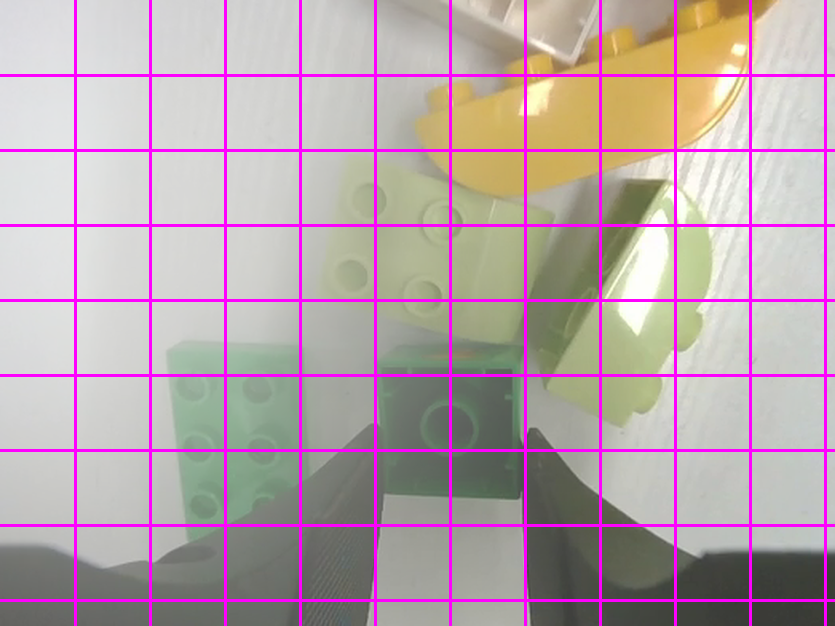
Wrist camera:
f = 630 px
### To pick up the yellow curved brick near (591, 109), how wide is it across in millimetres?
19 millimeters

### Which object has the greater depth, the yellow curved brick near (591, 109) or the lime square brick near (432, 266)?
The lime square brick

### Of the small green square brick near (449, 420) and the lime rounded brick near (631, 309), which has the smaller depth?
The lime rounded brick

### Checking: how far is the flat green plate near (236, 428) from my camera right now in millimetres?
156 millimeters

